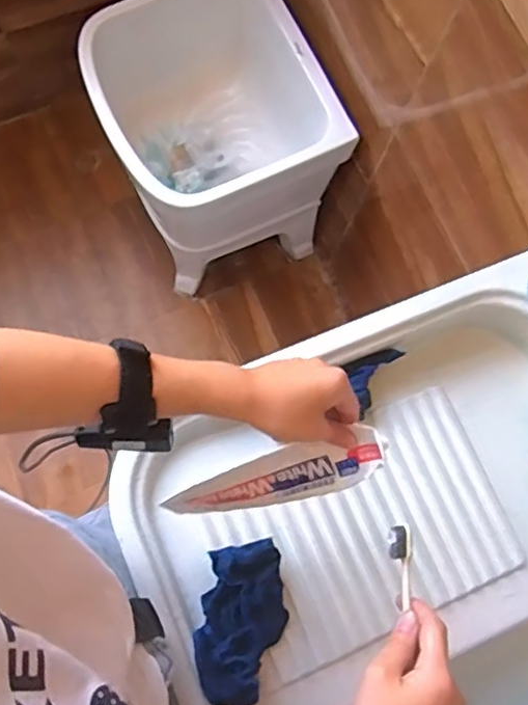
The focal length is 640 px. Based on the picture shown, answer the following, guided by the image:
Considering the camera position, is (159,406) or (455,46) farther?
(455,46)

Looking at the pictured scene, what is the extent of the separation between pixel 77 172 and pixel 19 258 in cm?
27.4

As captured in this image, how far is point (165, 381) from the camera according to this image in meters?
0.41

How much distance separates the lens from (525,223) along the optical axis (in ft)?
2.59

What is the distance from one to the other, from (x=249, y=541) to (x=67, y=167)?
1235 mm

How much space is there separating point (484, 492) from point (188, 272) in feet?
2.98

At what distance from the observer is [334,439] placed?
0.51 metres

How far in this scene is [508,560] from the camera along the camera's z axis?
664mm

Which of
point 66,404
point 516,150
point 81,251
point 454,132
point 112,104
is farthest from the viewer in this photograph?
point 81,251

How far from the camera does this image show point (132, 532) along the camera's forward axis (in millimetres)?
581

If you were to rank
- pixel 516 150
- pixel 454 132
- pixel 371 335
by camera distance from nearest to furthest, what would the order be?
pixel 371 335 < pixel 516 150 < pixel 454 132

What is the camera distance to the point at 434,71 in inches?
34.92

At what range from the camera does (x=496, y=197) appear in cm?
83.2

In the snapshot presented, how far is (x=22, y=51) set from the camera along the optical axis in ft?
4.59

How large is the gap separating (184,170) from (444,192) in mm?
527

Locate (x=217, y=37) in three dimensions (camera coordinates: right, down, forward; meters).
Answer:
(-0.089, -0.580, 1.197)

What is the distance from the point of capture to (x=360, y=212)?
4.258 ft

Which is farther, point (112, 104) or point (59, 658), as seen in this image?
point (112, 104)

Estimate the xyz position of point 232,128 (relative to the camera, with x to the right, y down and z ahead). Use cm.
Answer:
(-6.6, -45.9, 132.3)

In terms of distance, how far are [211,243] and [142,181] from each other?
10.01 inches

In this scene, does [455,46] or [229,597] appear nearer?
[229,597]

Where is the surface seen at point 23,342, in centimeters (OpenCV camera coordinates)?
(-14.6, -0.6, 37.8)

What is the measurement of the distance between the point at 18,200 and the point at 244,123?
601 mm
